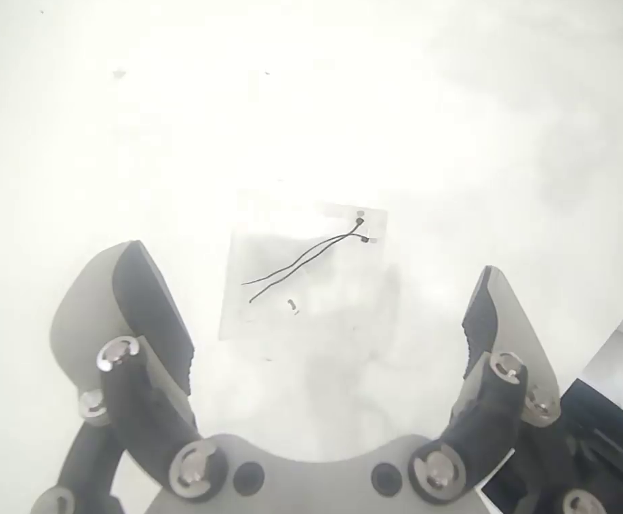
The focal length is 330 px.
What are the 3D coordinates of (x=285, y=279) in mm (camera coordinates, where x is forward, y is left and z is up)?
(238, 19, -16)

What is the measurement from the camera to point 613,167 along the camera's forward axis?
0.24 metres

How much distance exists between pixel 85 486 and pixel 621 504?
948mm

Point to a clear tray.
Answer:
(336,310)

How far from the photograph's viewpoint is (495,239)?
9.53 inches

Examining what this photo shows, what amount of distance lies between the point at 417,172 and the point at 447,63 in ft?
0.28

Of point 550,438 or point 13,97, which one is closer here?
point 550,438

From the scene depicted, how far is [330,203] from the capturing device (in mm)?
237

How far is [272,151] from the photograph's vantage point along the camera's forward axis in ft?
0.77

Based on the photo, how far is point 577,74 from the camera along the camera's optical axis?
237 mm

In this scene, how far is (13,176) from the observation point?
0.23 metres

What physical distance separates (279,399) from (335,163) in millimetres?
179

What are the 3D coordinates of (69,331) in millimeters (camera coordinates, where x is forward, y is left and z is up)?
(83, 62, -19)

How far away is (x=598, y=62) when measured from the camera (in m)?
0.24

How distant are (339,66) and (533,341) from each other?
0.22 meters

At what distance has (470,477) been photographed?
6.2cm

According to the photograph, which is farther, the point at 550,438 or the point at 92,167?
the point at 92,167
